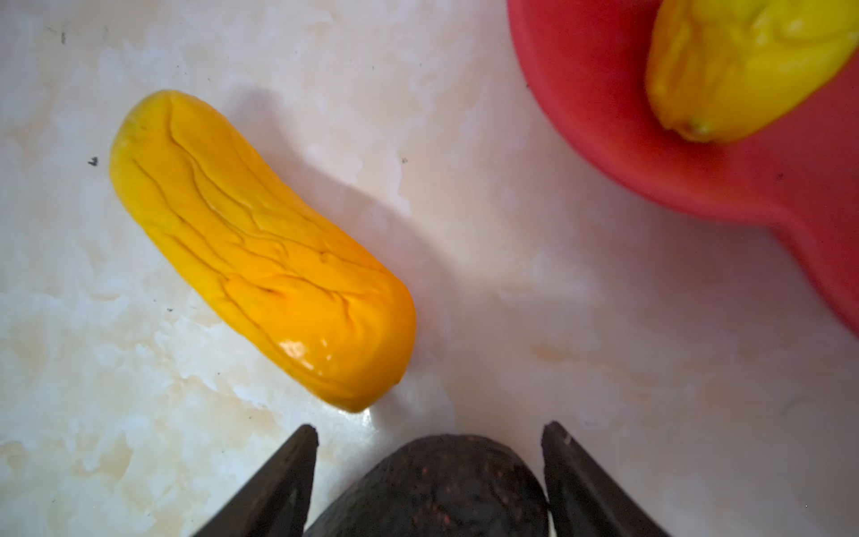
Input: Estimate the straight-line distance from the gripper tips to the dark avocado at x=436, y=488. Use millimetres.
Output: ~13 millimetres
